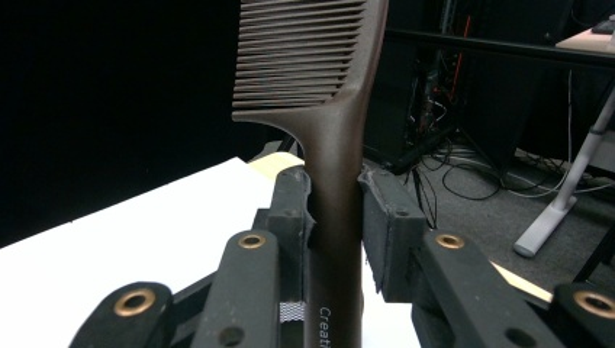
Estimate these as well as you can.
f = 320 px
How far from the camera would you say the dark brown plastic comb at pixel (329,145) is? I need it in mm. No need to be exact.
81

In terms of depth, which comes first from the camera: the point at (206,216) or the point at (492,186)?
point at (206,216)

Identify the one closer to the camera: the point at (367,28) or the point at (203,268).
point at (367,28)

